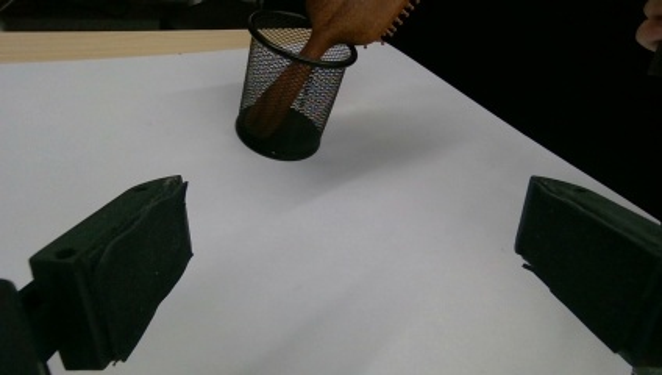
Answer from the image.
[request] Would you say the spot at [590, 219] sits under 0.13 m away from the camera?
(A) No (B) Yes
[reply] (B) Yes
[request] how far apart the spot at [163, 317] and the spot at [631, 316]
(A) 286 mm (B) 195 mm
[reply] (B) 195 mm
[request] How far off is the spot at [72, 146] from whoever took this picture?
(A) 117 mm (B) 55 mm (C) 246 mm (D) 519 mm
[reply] (C) 246 mm
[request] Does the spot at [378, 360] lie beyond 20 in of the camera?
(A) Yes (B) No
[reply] (B) No
